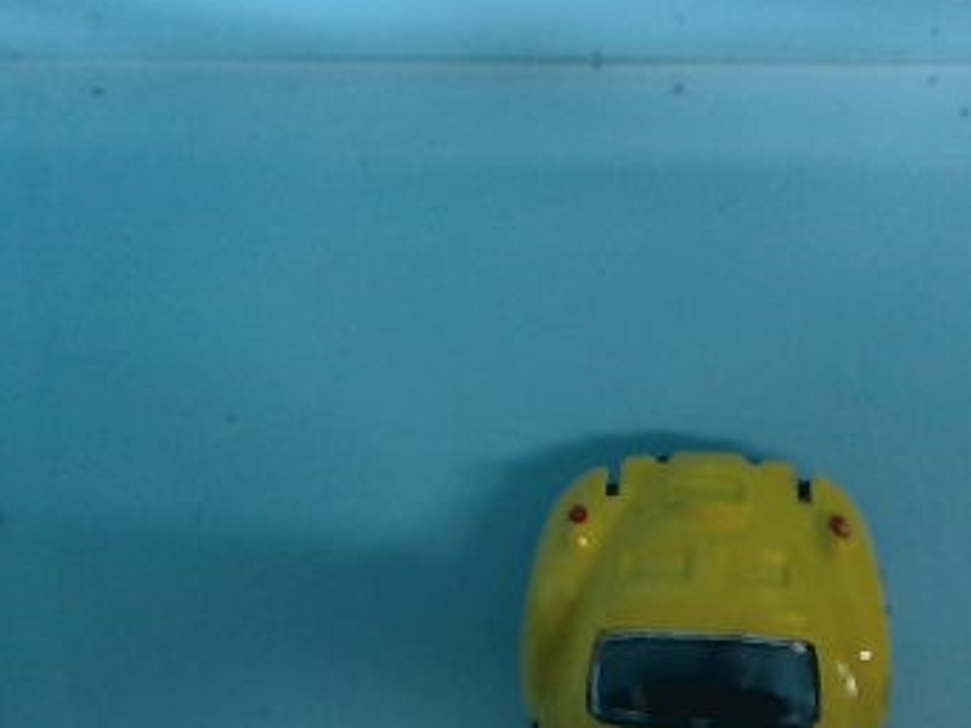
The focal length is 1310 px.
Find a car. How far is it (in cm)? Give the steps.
Pixel: (706, 635)
Opposite edges: (530, 715), (884, 715)
Apparent span = 884 − 530 = 354 px
Actual span ≈ 4.2 cm
Distance = focal length × actual span / apparent span = 1310 × 4.2 / 354 = 15.5 cm
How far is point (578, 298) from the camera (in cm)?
18.3
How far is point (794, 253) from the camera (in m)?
0.179
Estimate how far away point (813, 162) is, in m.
0.177
